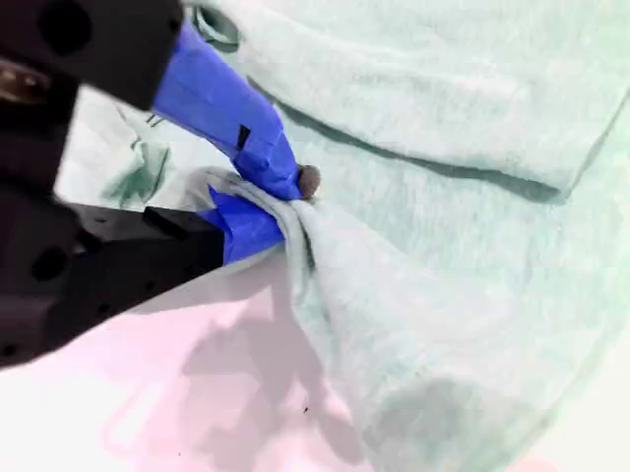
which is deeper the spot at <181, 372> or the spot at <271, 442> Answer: the spot at <181, 372>
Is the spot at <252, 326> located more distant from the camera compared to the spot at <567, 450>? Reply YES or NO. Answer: YES
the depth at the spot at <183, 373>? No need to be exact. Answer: 7 in
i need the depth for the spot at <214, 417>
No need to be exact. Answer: 7 in
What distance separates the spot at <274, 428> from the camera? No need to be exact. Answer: 6 in
